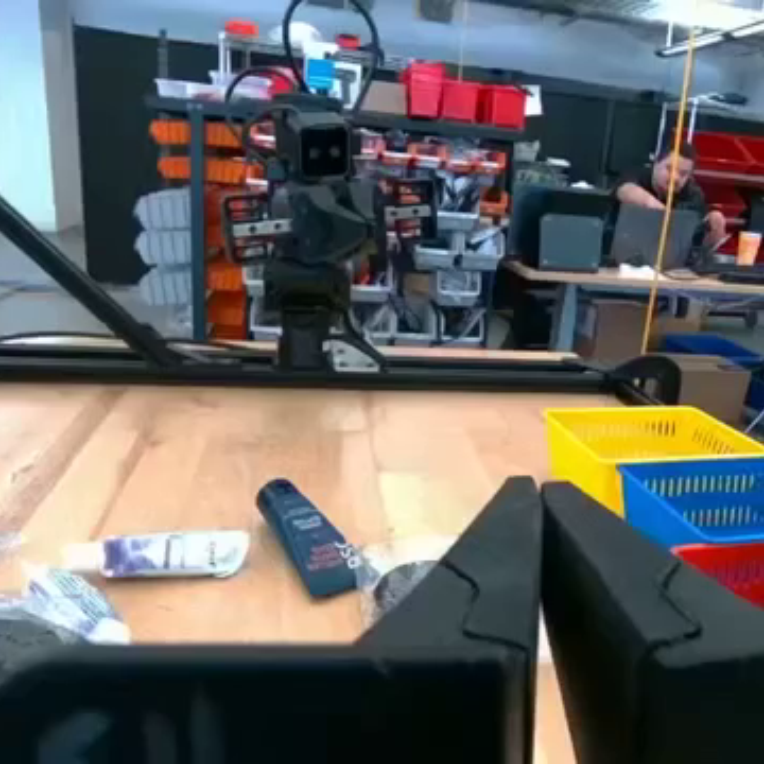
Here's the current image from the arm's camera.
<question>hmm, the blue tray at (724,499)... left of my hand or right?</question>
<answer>right</answer>
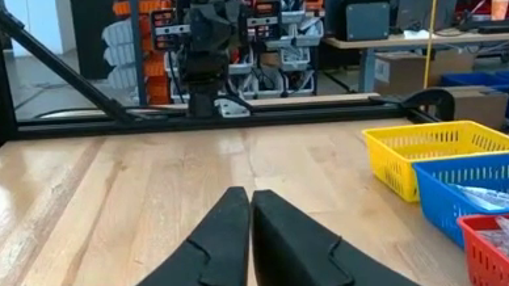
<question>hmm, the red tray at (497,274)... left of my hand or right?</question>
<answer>right</answer>
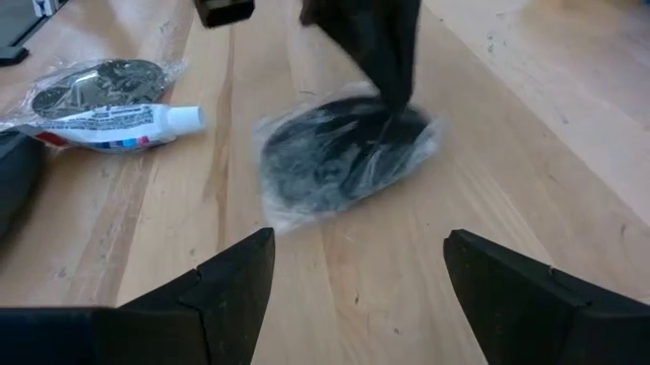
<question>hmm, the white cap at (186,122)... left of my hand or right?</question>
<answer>left</answer>
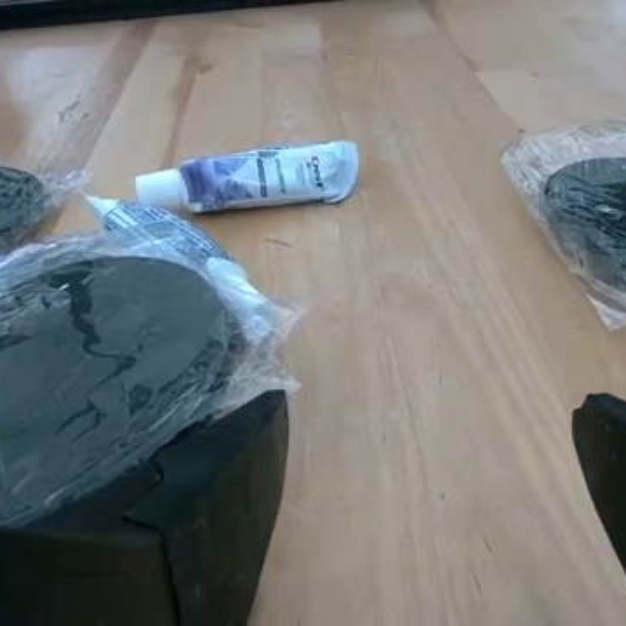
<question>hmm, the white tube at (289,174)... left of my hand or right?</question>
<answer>left</answer>
